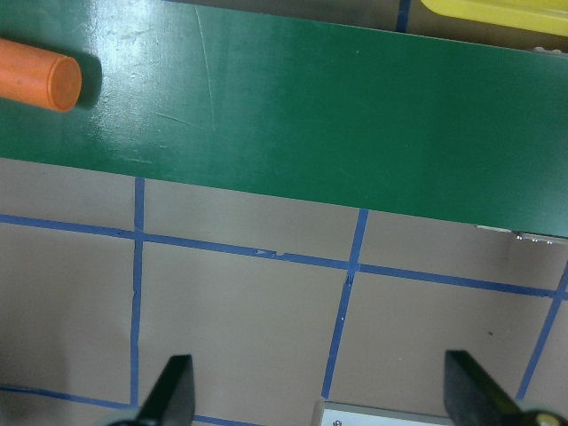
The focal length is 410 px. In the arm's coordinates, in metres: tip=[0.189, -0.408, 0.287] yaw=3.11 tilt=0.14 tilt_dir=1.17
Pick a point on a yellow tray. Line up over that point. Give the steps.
Yellow tray: at (535, 15)
Spot straight below the gripper: (310, 201)
Error right in the image ≈ 0.197 m
Error up in the image ≈ 0.170 m
Image right, in the arm's axes = (cos(yaw), sin(yaw)) = (cos(3.11), sin(3.11)) = (-1.000, 0.032)
Image up, in the arm's axes = (-sin(yaw), cos(yaw)) = (-0.032, -1.000)
Move = error right × image right + error up × image up = 0.197 × (-1.000, 0.032) + 0.170 × (-0.032, -1.000) = (-0.202, -0.164) m
Goal = tip + move = (0.189, -0.408) + (-0.202, -0.164) = (-0.013, -0.572) m
Distance to move = √((-0.202)² + (-0.164)²) = 0.260 m
Lined up already (within 0.02 m)? 0.260 ≥ 0.02, so no
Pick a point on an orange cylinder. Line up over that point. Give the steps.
Orange cylinder: at (38, 77)
Spot straight below the gripper: (310, 201)
Error right in the image ≈ -0.212 m
Error up in the image ≈ 0.126 m
Image right, in the arm's axes = (cos(yaw), sin(yaw)) = (cos(3.11), sin(3.11)) = (-1.000, 0.032)
Image up, in the arm's axes = (-sin(yaw), cos(yaw)) = (-0.032, -1.000)
Move = error right × image right + error up × image up = -0.212 × (-1.000, 0.032) + 0.126 × (-0.032, -1.000) = (0.208, -0.133) m
Goal = tip + move = (0.189, -0.408) + (0.208, -0.133) = (0.397, -0.541) m
Distance to move = √(0.208² + (-0.133)²) = 0.247 m
Lined up already (within 0.02 m)? 0.247 ≥ 0.02, so no
